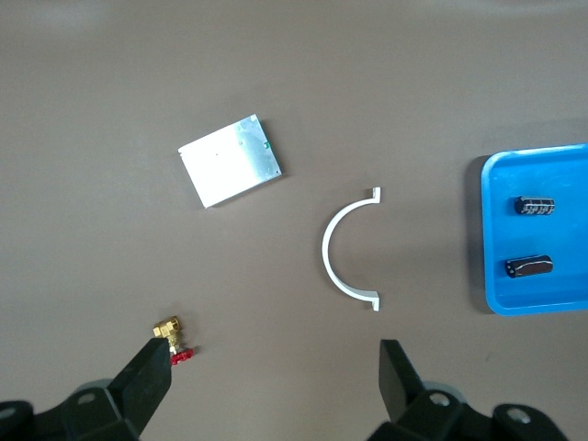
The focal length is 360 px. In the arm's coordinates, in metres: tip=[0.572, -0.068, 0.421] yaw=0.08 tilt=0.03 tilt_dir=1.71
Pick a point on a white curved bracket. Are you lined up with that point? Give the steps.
White curved bracket: pixel (368, 296)
Going straight down, the gripper lands at: (291, 245)
Offset right in the picture ≈ 0.124 m
Offset up in the picture ≈ -0.082 m
Picture right, in the arm's axes = (cos(yaw), sin(yaw)) = (cos(0.08), sin(0.08)) = (0.997, 0.080)
Picture up, in the arm's axes = (-sin(yaw), cos(yaw)) = (-0.080, 0.997)
Move = offset right × picture right + offset up × picture up = 0.124 × (0.997, 0.080) + (-0.082) × (-0.080, 0.997) = (0.130, -0.072) m
New position = tip + move = (0.572, -0.068) + (0.130, -0.072) = (0.702, -0.140) m
Distance to move = √(0.130² + (-0.072)²) = 0.149 m
Lined up (within 0.02 m)? 0.149 ≥ 0.02, so no
